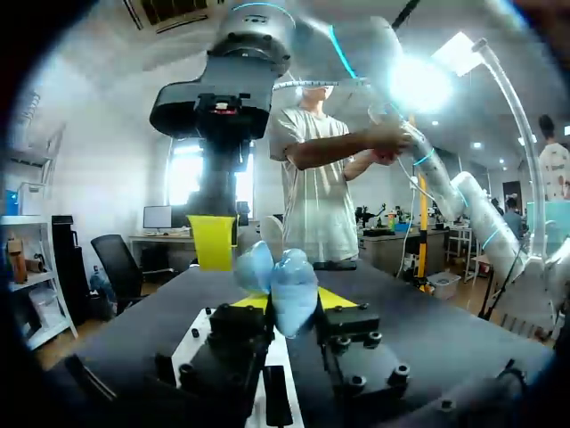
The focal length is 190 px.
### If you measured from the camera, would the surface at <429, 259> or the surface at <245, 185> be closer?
The surface at <429, 259>

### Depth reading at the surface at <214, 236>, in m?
0.12m

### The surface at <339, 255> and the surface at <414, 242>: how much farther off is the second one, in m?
0.86m

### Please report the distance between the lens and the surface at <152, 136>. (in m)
2.31m

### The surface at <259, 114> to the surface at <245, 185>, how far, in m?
2.72m

